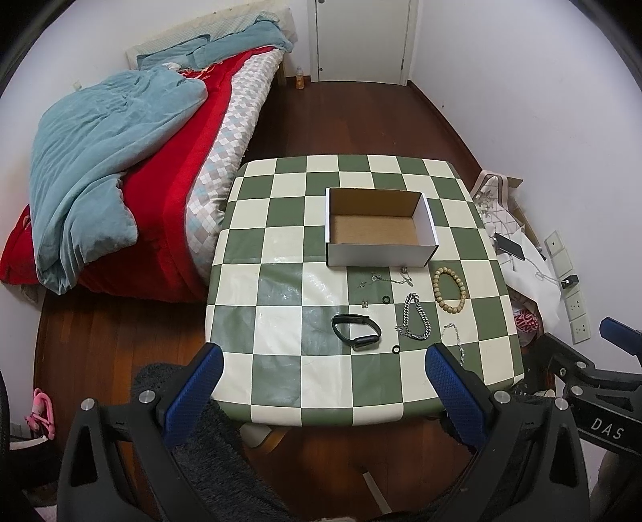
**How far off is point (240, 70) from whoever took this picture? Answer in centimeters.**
I'd say 92.9 cm.

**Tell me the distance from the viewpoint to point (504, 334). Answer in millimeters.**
I'd estimate 355 mm.

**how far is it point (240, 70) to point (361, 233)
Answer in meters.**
I'd say 1.226 m.

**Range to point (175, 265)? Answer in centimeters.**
Maybe 50.9 cm.

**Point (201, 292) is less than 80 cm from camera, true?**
Yep

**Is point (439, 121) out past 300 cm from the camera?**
Nope

